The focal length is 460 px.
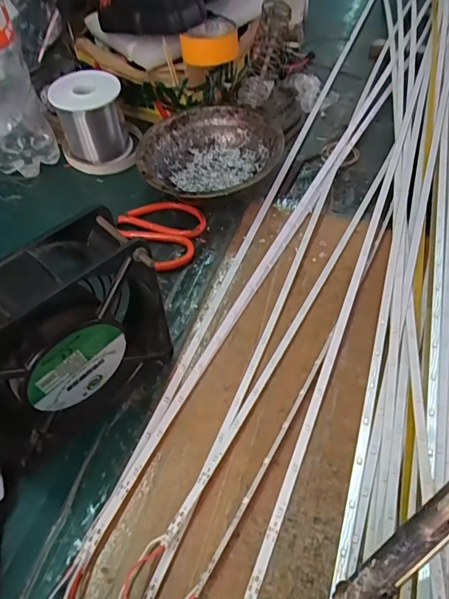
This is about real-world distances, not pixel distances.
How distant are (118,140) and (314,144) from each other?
0.655 ft

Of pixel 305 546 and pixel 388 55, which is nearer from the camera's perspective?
pixel 305 546

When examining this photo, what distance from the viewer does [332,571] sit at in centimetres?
24.0

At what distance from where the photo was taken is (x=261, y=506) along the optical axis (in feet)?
0.850

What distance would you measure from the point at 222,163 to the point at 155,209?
0.274 ft

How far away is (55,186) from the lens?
451 mm

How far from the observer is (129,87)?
0.476m

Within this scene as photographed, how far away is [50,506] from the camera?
0.268 m

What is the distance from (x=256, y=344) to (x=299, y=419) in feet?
0.201

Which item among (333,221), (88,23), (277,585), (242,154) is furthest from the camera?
(88,23)

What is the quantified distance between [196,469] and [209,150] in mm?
308

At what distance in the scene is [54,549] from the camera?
25.3 centimetres

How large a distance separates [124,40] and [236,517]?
0.448m

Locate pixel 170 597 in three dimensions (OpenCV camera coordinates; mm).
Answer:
(-27, 151, 235)

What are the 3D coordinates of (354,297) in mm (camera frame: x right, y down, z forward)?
(95, -2, 337)

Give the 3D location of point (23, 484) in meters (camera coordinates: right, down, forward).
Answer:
(-0.120, 0.111, 0.276)

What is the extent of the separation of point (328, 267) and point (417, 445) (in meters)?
0.147

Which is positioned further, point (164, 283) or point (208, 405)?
point (164, 283)

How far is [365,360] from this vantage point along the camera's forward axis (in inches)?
12.25

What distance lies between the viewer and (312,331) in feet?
1.079

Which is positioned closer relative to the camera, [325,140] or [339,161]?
[339,161]

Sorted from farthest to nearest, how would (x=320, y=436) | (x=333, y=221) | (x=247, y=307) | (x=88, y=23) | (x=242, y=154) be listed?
(x=88, y=23) > (x=242, y=154) > (x=333, y=221) > (x=247, y=307) > (x=320, y=436)

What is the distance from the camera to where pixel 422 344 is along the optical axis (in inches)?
12.39
